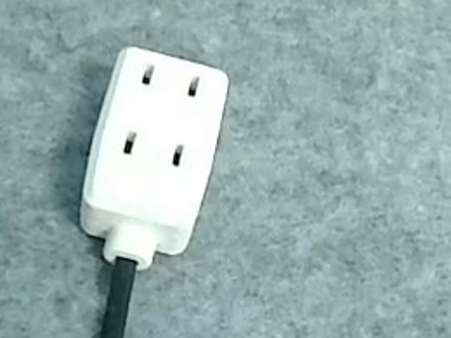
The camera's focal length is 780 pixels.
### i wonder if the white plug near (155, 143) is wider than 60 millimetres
No

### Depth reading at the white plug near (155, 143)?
194 millimetres

